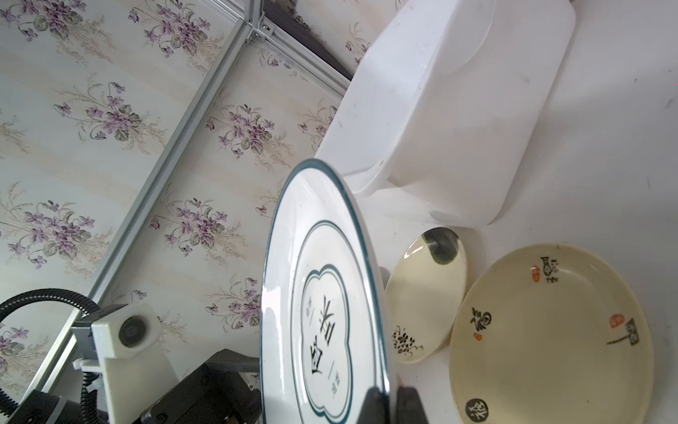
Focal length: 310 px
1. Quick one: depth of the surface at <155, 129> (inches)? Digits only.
29.0
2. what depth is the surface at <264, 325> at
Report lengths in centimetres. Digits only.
21.3
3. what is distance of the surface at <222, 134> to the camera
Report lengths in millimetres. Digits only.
770
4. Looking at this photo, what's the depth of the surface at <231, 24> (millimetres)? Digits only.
774
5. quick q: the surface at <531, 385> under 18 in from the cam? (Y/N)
Y
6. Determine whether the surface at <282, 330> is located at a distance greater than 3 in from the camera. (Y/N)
Y
